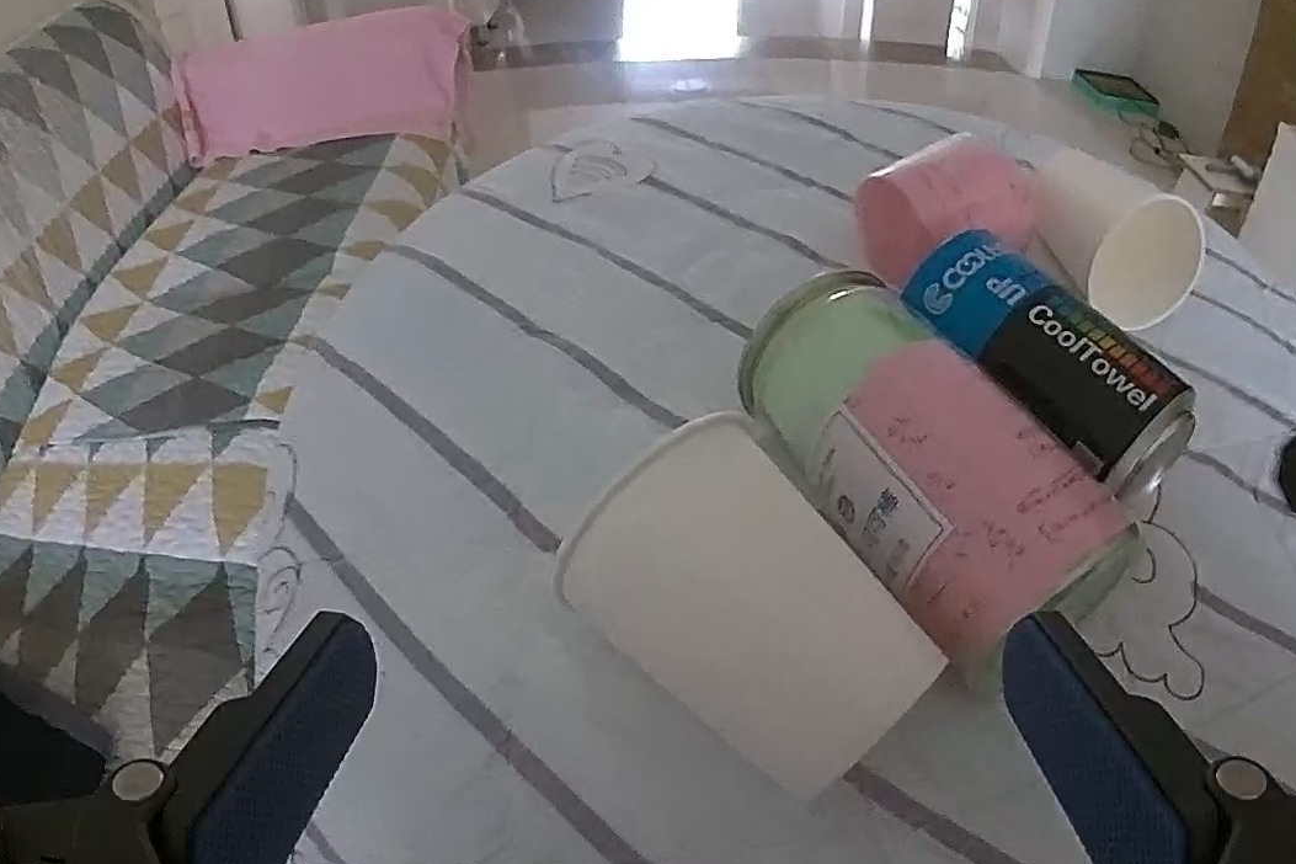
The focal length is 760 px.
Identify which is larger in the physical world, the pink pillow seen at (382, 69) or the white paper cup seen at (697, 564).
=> the pink pillow
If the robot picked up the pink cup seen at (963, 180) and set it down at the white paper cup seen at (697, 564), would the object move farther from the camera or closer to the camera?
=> closer
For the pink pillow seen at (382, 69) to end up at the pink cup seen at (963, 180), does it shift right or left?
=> right
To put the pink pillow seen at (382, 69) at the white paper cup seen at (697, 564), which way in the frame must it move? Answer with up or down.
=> down
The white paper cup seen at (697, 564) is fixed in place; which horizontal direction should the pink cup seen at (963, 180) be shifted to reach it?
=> left
